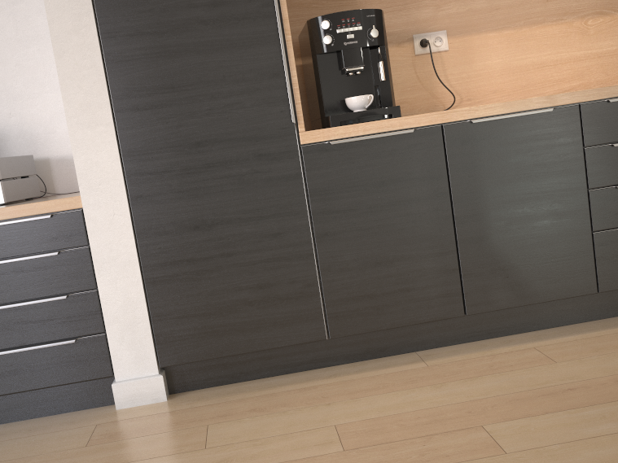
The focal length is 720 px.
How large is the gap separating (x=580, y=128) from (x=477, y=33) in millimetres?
748

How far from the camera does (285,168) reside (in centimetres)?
248

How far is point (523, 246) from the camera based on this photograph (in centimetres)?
259

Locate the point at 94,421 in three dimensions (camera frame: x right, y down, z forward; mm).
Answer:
(-721, 636, 2413)

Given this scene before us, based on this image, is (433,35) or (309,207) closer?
(309,207)

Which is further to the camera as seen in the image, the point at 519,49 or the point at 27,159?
the point at 519,49

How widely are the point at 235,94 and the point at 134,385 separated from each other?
1.06 meters

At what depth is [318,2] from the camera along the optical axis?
9.86 feet

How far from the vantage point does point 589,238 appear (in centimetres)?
261

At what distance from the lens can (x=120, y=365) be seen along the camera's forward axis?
249 centimetres

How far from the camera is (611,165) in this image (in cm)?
259

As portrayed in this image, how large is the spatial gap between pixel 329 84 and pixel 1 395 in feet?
5.20

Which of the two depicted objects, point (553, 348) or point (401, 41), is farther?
point (401, 41)

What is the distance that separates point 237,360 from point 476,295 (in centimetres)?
89

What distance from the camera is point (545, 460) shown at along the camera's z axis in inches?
66.7

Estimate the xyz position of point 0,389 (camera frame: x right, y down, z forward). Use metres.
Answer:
(-1.06, 0.54, 2.46)

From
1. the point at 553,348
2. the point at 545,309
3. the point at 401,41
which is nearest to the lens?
the point at 553,348

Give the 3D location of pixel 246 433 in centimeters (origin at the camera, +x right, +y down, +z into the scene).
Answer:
(-18, 59, 212)

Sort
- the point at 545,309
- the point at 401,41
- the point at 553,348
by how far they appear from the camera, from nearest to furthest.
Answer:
the point at 553,348 < the point at 545,309 < the point at 401,41

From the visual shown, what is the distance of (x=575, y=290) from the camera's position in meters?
2.63

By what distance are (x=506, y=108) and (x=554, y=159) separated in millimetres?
256

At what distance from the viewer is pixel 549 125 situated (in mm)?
2551

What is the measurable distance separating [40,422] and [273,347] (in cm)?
84
